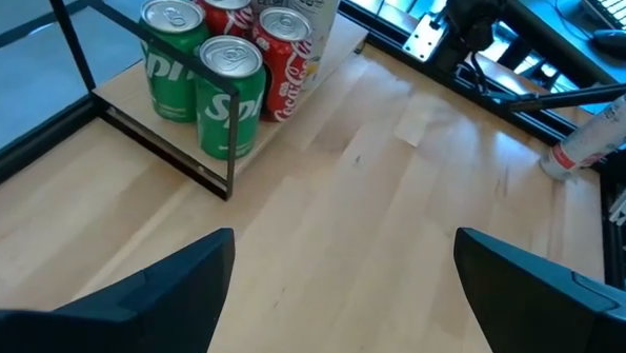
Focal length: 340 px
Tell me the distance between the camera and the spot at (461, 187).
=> The depth is 52.0 centimetres.
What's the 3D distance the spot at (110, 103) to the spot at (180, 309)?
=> Around 39.4 centimetres, point to point.
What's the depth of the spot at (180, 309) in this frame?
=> It's about 7.2 centimetres away.
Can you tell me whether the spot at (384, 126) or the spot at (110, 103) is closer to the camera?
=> The spot at (110, 103).
